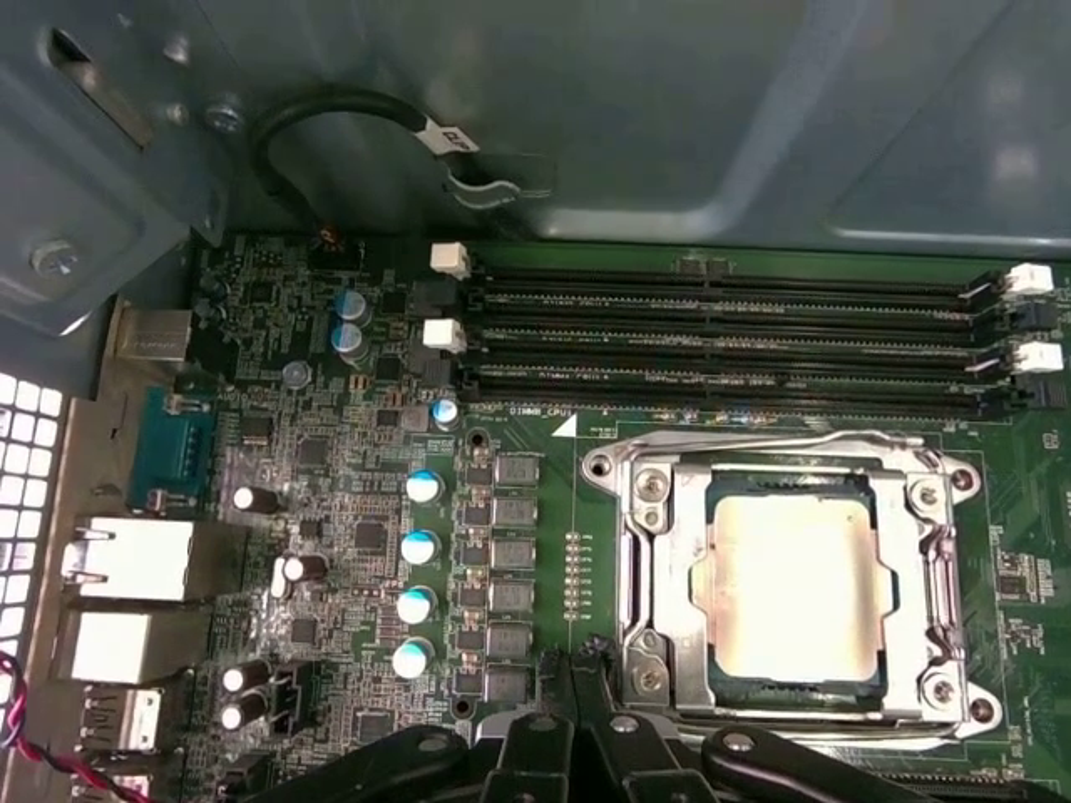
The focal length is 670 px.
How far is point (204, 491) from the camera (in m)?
0.17
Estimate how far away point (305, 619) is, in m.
0.17
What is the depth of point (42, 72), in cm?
9.6
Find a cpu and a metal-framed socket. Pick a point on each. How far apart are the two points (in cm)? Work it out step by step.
Cpu: pixel (795, 579), depth ≈ 16.0 cm
Metal-framed socket: pixel (645, 571), depth ≈ 16.4 cm
Gap across the image ≈ 3.6 cm
Depth gap = 16.4 - 16.0 = 0.4 cm
Straight-line distance = sqrt(gap across the image^2 + depth gap^2) = sqrt(3.6^2 + 0.4^2) = 3.6 cm
